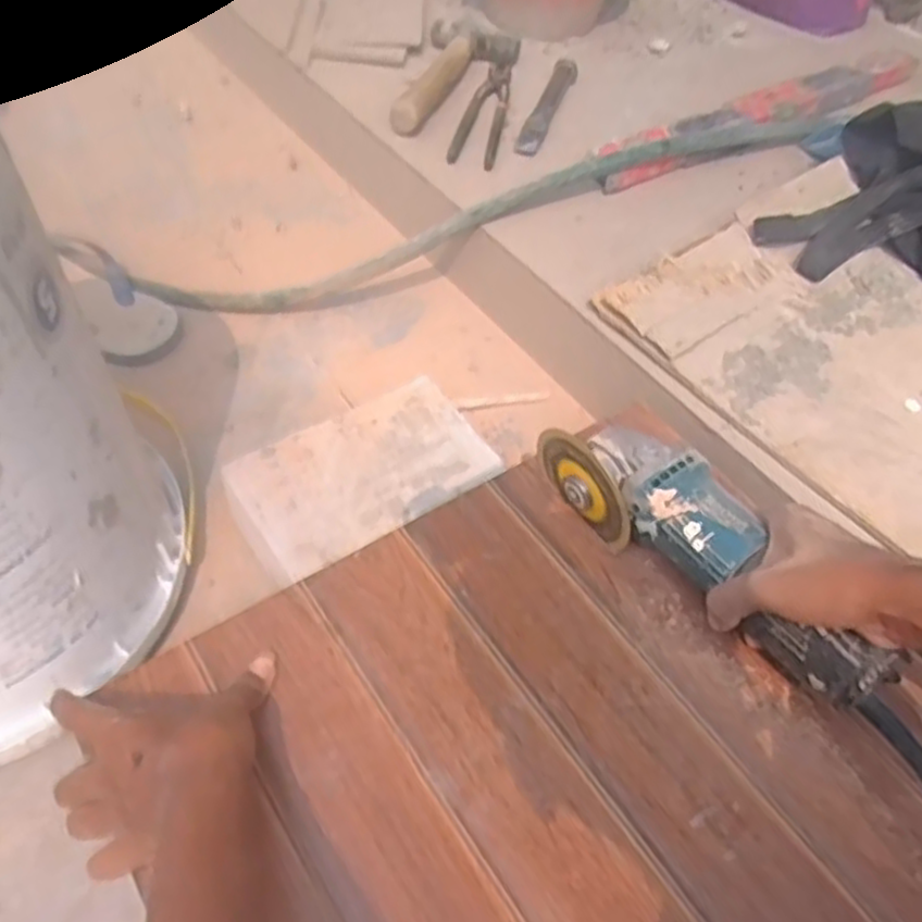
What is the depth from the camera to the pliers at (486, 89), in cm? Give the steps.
Edge pixels: (510, 67), (484, 170)
True span across the view ≈ 12.6 cm
Span in pixels = sqrt((510 - 484)^2 + (170 - 67)^2) = 106 px
Focal length ≈ 790 px
Depth = focal length * true span / span in pixels = 790 * 12.6 / 106 = 93.9 cm
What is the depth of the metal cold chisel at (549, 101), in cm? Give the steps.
Edge pixels: (572, 60), (521, 155)
True span across the view ≈ 13.0 cm
Span in pixels = sqrt((572 - 521)^2 + (155 - 60)^2) = 108 px
Depth = focal length * true span / span in pixels = 790 * 13.0 / 108 = 95.1 cm
